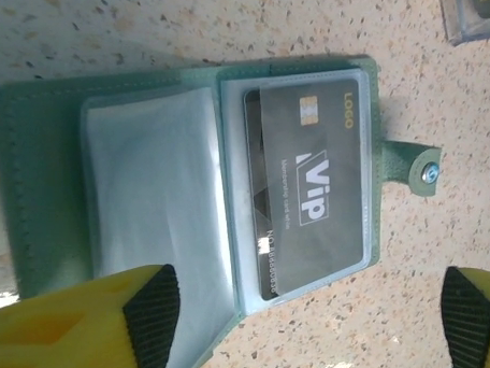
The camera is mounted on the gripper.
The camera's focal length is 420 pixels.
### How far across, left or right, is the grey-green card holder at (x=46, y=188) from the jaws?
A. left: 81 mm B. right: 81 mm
A

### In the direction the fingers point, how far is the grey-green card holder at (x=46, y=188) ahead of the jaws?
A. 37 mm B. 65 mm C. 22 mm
A

